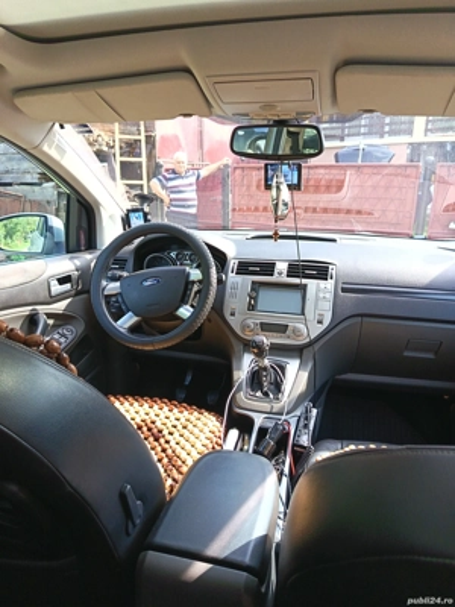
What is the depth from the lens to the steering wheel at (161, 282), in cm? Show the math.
Edge pixels: (153, 223), (153, 350)
Physical size parallel to the image plane: about 38.4 cm
Apparent size = 350 - 223 = 127 px
Focal length: about 420 px
Distance = focal length * physical size / apparent size = 420 * 38.4 / 127 = 127.0 cm
